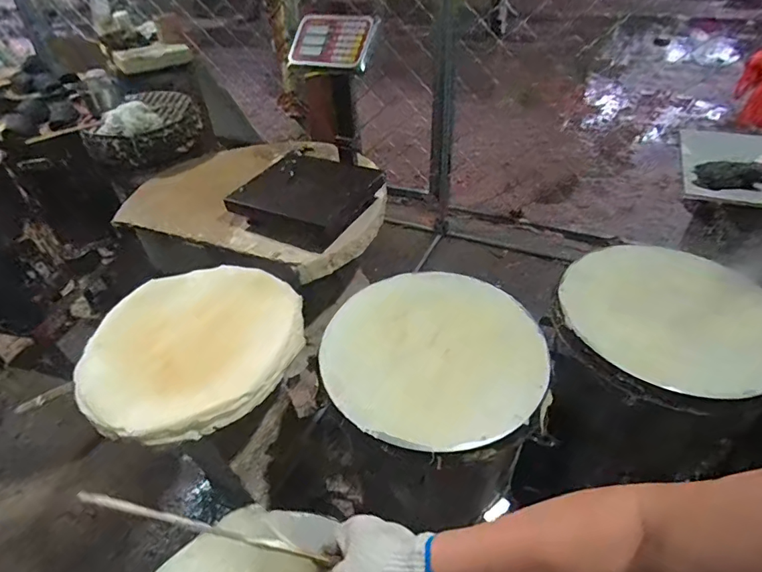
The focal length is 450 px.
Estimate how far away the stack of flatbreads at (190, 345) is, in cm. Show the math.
Endpoints: (82, 352), (299, 352)
True span ≈ 40.2 cm
Span in pixels = 299 − 82 = 217 px
Distance from the camera = focal length × true span / span in pixels = 450 × 40.2 / 217 = 83.4 cm
